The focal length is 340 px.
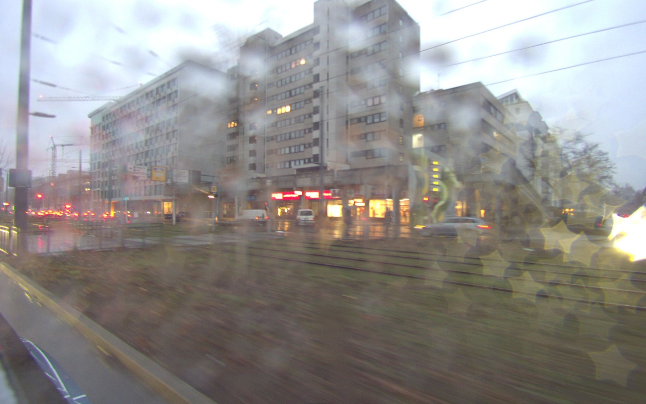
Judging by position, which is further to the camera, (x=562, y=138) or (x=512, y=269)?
(x=562, y=138)

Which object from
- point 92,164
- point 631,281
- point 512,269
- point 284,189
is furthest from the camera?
point 284,189

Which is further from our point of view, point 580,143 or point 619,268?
point 580,143

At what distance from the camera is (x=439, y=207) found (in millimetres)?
33812

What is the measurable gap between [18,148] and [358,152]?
4791cm

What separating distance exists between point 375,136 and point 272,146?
2372 cm

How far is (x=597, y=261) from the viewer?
1071 centimetres

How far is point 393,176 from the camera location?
121 ft

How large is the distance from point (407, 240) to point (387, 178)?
1952cm

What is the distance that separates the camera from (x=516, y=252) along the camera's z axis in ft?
43.1

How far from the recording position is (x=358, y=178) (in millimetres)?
39884

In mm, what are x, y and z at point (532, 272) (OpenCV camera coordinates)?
(5737, 1852, 8985)

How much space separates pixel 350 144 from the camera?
56.7m

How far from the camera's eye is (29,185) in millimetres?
11403

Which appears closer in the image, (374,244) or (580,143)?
(374,244)

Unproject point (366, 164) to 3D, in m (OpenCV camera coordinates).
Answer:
(7.92, -5.74, 54.37)

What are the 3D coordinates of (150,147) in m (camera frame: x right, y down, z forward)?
(-21.68, -6.72, 43.57)

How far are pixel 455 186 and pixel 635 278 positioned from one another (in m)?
25.6

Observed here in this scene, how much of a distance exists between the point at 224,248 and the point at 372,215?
35.3m

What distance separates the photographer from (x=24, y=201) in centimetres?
1100

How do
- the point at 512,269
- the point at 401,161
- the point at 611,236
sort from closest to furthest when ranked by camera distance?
the point at 512,269 → the point at 611,236 → the point at 401,161

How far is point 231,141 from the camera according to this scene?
79406 mm

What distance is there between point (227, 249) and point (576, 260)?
12553 mm
